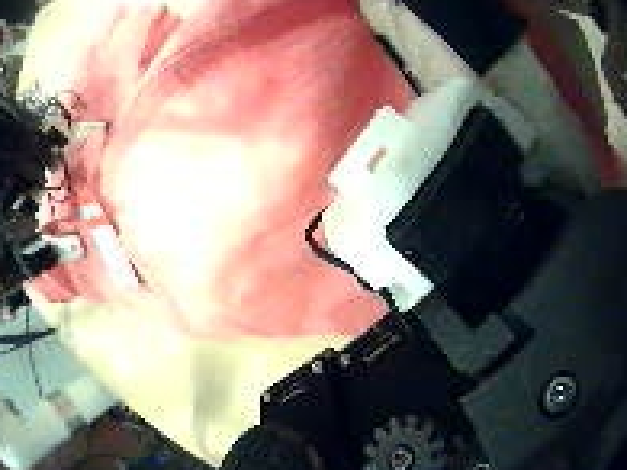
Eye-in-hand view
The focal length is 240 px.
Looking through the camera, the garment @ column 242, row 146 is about 7 inches away.
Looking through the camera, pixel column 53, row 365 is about 37 inches away.
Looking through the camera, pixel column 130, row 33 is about 6 inches away.
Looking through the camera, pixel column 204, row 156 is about 7 inches away.
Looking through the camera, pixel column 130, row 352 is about 10 inches away.
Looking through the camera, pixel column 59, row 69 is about 7 inches away.
